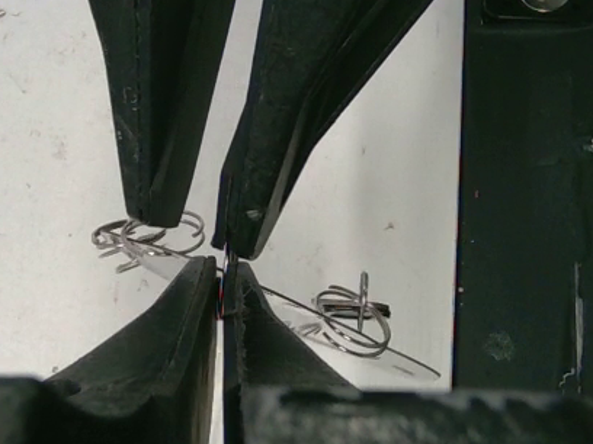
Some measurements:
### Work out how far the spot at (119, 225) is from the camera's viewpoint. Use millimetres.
383

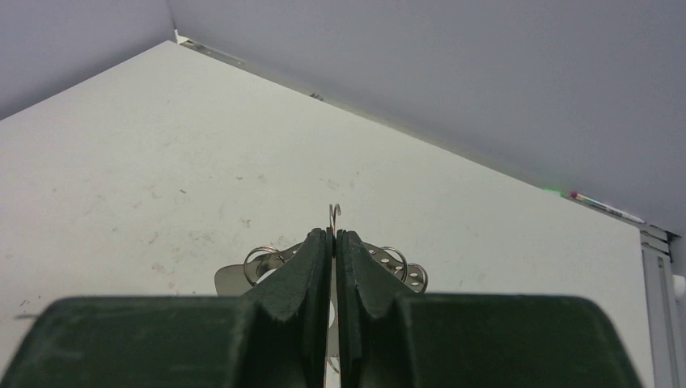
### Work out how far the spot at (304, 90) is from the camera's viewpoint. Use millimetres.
806

